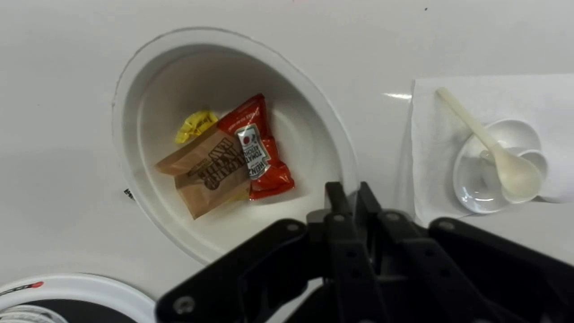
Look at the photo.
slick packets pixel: (x=222, y=161)
